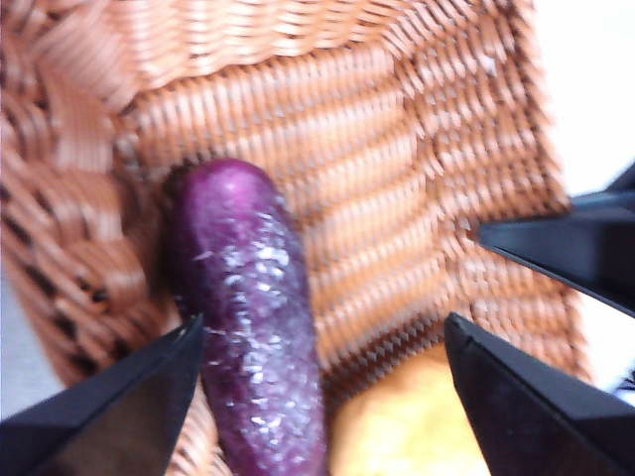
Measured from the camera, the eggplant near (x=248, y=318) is fourteen centimetres away.
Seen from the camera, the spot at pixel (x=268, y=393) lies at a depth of nine centimetres.
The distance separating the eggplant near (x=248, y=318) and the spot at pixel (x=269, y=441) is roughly five centimetres.
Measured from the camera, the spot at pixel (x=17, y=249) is eleven centimetres away.
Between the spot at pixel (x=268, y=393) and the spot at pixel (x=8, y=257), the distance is seven centimetres.
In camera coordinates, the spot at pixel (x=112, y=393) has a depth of eight centimetres.
